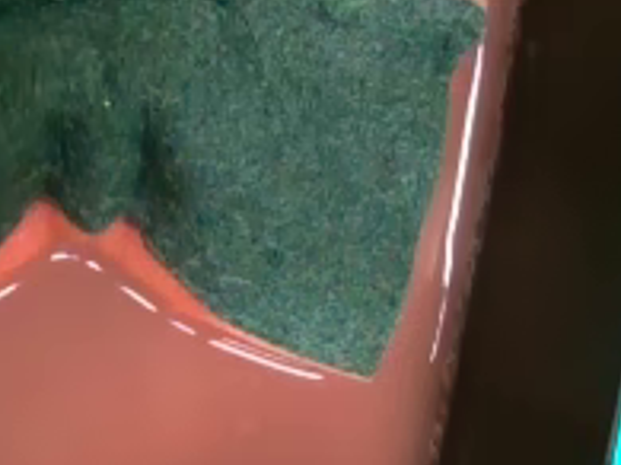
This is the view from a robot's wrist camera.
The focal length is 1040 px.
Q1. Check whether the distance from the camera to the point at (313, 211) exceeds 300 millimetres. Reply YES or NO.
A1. NO.

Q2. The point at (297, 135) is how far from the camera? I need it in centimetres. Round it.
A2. About 13 centimetres.

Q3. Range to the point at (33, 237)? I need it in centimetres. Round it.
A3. Looks like 14 centimetres.

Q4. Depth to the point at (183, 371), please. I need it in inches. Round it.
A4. About 6 inches.

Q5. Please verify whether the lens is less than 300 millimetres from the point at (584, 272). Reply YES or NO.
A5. YES.

